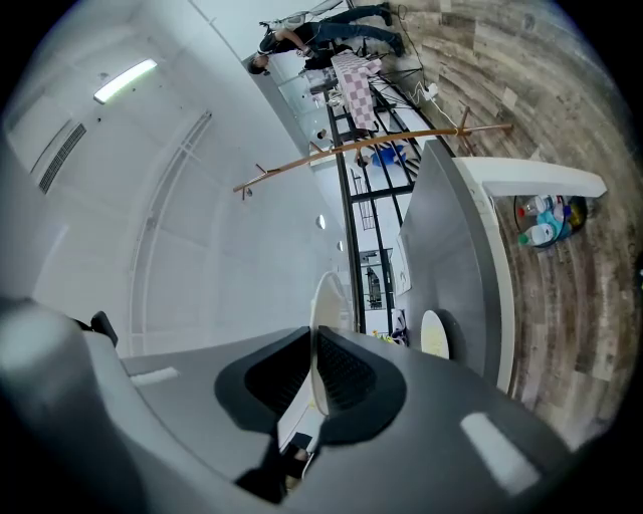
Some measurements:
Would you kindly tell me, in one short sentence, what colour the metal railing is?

The metal railing is black.

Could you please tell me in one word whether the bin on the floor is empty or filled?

Filled

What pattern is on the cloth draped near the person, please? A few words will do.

Pink and white checks

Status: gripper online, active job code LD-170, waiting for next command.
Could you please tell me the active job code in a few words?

Job code LD-170

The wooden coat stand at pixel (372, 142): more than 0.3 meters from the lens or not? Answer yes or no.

yes

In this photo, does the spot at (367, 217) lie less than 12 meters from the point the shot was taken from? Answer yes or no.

yes

